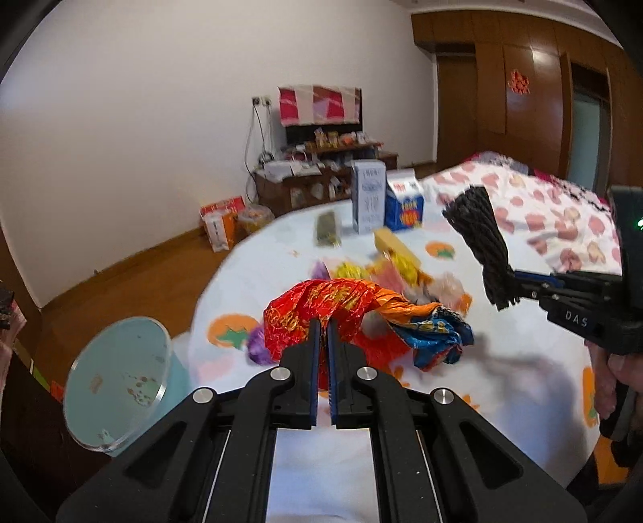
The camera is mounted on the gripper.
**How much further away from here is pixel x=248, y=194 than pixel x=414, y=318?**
199 centimeters

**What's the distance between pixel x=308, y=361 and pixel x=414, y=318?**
9 centimeters

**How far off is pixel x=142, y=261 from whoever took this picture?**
169 centimeters

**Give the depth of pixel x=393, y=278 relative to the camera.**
26 centimeters

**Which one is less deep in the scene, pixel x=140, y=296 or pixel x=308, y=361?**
Pixel x=308, y=361

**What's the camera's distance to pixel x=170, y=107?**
135 centimeters

